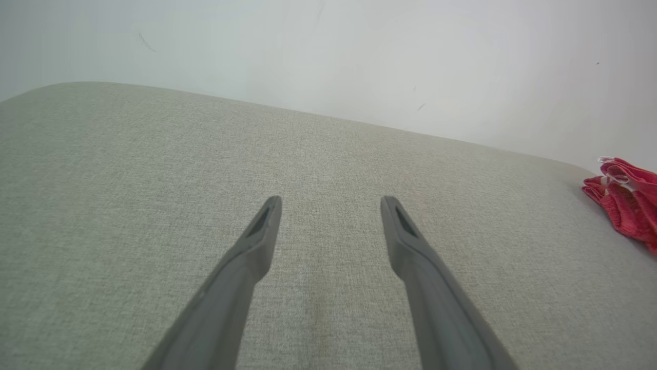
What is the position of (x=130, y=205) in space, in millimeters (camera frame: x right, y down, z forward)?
(-139, 20, 173)

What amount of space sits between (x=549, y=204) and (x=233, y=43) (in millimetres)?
551

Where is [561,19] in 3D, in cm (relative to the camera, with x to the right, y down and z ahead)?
(47.3, -31.9, 46.9)

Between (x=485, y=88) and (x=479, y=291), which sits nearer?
(x=479, y=291)

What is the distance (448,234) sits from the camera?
8.47 inches

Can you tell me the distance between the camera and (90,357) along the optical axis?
108 mm

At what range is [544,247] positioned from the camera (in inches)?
9.17

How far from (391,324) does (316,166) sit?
5.92 inches

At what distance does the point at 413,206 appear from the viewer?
23.2 cm

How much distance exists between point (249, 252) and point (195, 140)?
20.6cm

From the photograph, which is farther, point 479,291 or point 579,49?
point 579,49

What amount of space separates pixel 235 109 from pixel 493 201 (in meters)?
0.33

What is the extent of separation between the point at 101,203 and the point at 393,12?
0.51 metres

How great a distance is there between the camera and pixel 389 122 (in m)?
0.57

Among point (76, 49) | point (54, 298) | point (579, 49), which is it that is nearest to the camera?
point (54, 298)

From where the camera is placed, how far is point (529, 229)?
24.8 cm

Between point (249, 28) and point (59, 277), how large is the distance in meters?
0.45

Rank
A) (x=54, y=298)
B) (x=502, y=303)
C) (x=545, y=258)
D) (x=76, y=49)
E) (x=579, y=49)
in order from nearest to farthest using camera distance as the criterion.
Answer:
(x=54, y=298) < (x=502, y=303) < (x=545, y=258) < (x=76, y=49) < (x=579, y=49)

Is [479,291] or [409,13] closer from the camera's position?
[479,291]

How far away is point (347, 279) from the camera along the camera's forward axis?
0.540 ft

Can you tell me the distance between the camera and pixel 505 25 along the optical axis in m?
0.47

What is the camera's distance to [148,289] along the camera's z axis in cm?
13.5

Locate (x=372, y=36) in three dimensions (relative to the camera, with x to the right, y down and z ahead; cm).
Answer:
(8.7, -26.7, 46.5)
